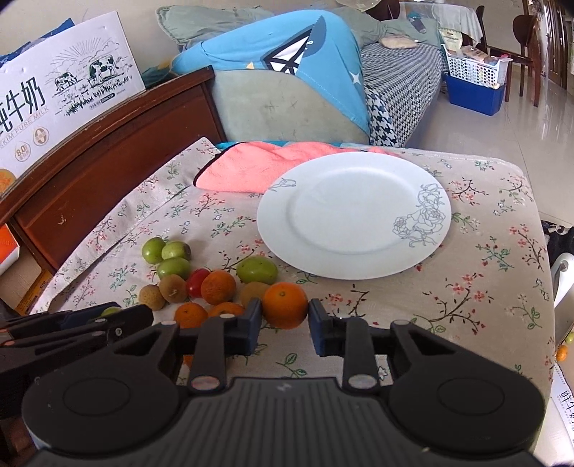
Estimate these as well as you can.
(1) Given point (342, 242) and point (420, 418), return the one closer to the camera.
Solution: point (420, 418)
(2) Camera distance of point (99, 236)? Give it in cm. Write numbers in words.
Solution: thirty-five centimetres
(3) closer to camera: point (469, 347) or point (463, 67)?
Solution: point (469, 347)
(4) How far is point (277, 143) from where the picture was taken? Give it in cm. Write numbers in words.
Solution: fifty centimetres
(5) In the actual world, point (463, 67) is how far from point (277, 143)? Give it in cm. Write numbers in words.
Solution: one hundred forty-nine centimetres
(6) How much distance separates the camera from point (189, 394)? Give it in cm. Write numbers in words.
Solution: five centimetres
